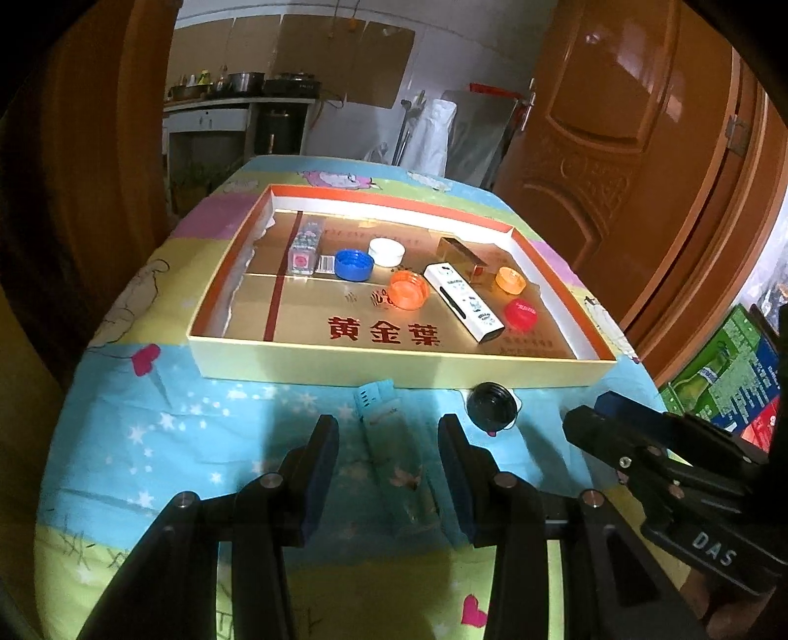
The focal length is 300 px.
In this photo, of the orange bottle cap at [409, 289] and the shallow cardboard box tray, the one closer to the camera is the shallow cardboard box tray.
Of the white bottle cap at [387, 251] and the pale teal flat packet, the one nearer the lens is the pale teal flat packet.
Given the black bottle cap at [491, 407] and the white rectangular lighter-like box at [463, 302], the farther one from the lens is the white rectangular lighter-like box.
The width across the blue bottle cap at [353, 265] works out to 2.9 cm.
